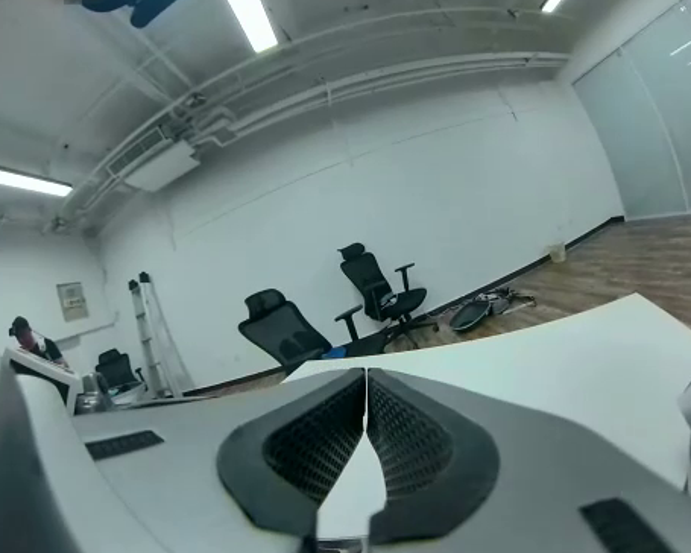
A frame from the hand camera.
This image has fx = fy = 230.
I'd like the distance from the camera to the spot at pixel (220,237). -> 2.6 m.
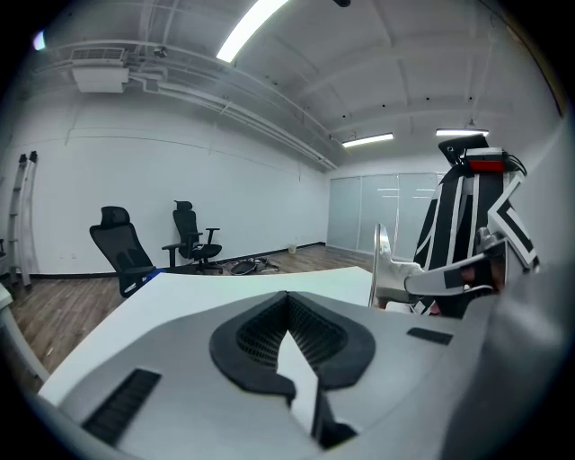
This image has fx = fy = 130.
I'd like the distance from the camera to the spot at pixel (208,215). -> 2.2 m.
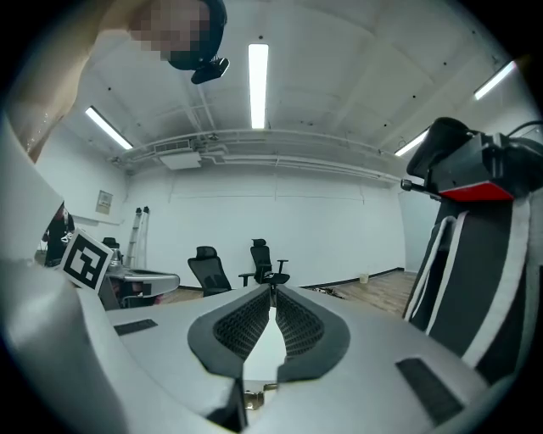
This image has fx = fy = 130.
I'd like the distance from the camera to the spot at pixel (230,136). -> 2.3 m.
